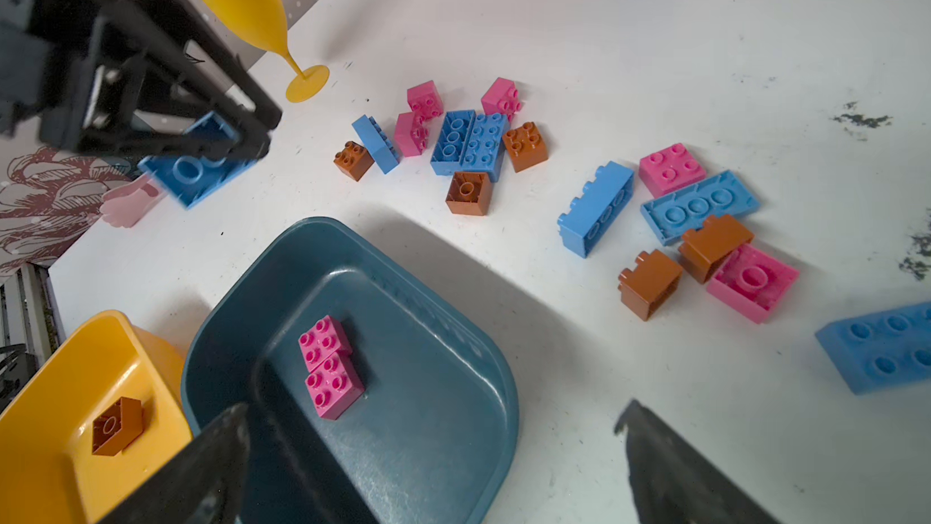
by how far is the light blue brick located at x=192, y=171 above or below the gripper axis in the wrist cam image

up 1.0 cm

State whether the light blue brick located at x=192, y=171 appears left or right of the gripper.

left

What's the camera's distance to the light blue brick located at x=192, y=171?

20.9 cm

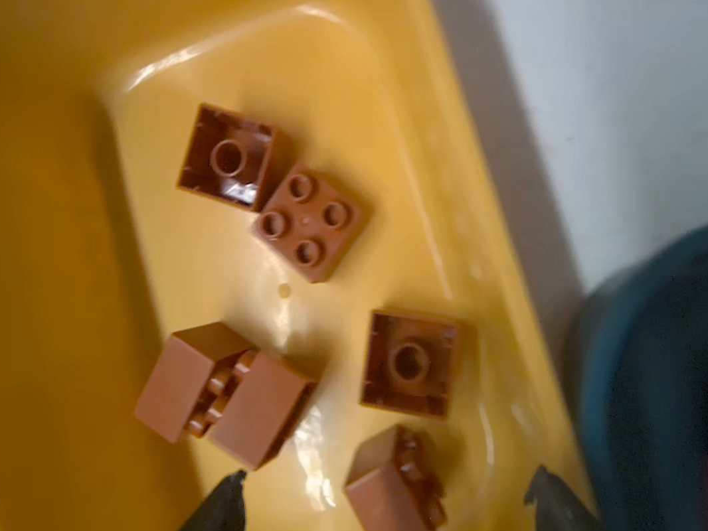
by how far is the brown lego located at x=395, y=502 above or below the gripper axis in the wrist cam image

down 5.0 cm

What's the camera's distance to the brown lego located at x=395, y=502?

14.7 cm

